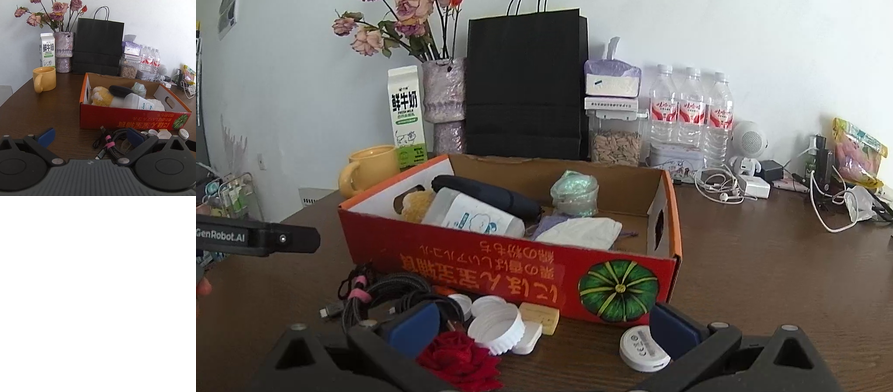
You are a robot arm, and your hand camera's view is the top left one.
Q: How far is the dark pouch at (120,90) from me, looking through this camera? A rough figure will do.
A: 0.30m
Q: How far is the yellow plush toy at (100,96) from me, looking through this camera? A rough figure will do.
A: 0.30m
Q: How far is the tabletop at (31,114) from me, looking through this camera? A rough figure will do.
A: 0.28m
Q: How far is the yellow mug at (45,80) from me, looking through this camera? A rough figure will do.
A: 0.38m
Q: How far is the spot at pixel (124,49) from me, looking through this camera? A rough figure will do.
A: 0.56m
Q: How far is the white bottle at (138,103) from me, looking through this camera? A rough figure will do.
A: 0.26m
